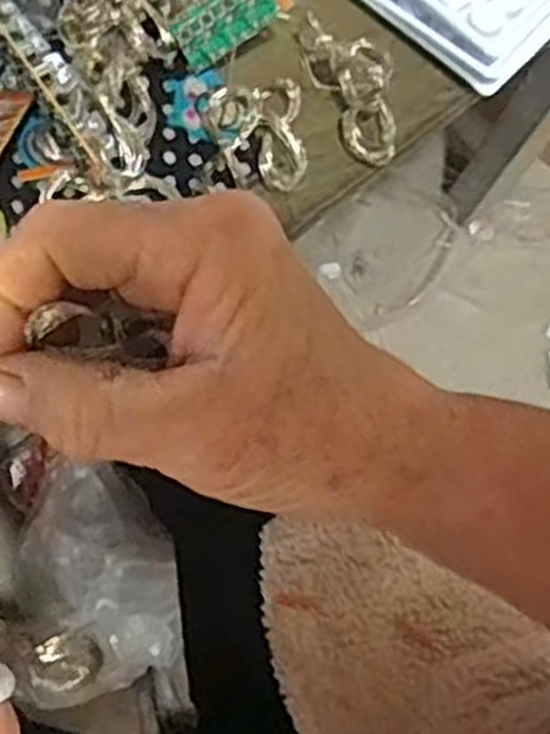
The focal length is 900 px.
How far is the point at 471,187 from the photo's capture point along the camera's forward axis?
101.9 centimetres

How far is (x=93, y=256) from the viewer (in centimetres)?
20.4

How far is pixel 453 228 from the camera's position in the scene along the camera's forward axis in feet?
3.632

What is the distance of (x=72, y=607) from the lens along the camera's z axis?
33.31 inches

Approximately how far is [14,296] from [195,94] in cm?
16.9

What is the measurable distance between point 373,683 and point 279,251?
0.261 metres

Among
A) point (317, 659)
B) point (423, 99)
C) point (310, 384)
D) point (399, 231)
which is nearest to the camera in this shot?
point (310, 384)

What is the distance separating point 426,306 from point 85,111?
797 mm

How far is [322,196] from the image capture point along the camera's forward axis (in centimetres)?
34.8

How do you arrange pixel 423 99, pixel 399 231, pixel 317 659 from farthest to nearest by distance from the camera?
pixel 399 231, pixel 317 659, pixel 423 99

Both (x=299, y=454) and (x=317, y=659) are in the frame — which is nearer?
(x=299, y=454)

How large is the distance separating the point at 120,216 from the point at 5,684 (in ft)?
0.366

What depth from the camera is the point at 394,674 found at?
0.414m

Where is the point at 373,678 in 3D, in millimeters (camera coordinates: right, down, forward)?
(43, 139, 408)

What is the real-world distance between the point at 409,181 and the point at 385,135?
78.9cm

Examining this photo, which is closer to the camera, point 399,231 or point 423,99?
point 423,99

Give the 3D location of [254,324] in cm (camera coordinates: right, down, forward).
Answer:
(-0.5, -1.0, 20.4)

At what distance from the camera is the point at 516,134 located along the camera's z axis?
0.931 metres

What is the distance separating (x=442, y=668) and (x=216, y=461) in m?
0.261

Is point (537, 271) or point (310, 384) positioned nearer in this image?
point (310, 384)

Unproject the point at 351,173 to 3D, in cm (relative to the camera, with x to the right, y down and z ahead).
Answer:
(2.9, -7.4, 35.0)

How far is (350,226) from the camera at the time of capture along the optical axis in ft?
3.605

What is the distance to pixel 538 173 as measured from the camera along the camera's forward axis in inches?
44.38
